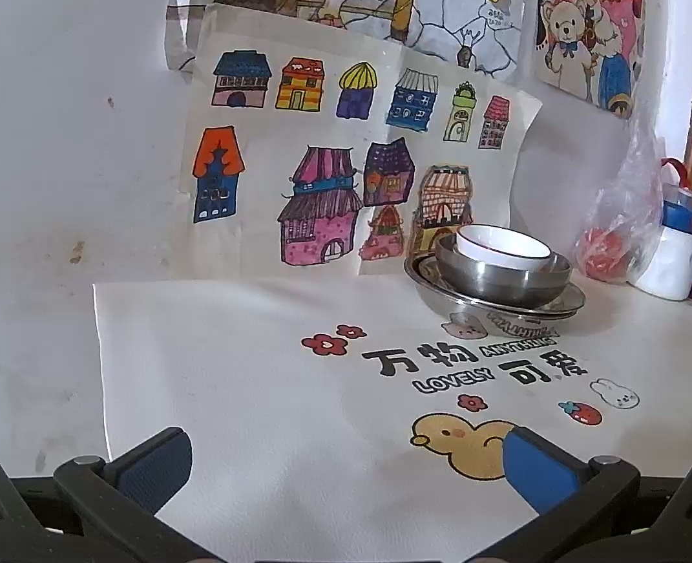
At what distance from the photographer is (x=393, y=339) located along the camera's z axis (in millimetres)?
353

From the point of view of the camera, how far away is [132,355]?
0.278 m

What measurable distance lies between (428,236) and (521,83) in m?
0.215

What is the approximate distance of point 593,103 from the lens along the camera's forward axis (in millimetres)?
564

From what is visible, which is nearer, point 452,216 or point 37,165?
point 37,165

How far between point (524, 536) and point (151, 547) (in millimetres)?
57

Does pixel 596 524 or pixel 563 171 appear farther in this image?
pixel 563 171

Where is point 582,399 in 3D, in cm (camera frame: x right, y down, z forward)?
(16.5, 7.9, 30.0)

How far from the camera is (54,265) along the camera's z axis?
0.341 meters

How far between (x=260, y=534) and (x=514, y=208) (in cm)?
49.5

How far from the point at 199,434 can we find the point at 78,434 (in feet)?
0.851

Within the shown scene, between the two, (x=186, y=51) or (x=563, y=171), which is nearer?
(x=186, y=51)

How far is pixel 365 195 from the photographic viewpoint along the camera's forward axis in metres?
0.448

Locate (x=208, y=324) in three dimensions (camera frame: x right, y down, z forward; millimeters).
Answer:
(-97, 30, 330)

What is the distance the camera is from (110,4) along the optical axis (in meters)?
0.291

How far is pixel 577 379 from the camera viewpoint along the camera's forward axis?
0.330 metres

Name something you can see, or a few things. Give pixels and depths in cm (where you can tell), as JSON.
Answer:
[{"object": "white bowl", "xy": [502, 245]}, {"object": "wide steel plate", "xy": [497, 317], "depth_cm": 37.3}, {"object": "steel bowl", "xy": [504, 281], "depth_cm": 37.2}, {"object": "white tablecloth", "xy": [278, 388], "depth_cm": 27.2}]

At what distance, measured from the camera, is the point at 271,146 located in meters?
0.396
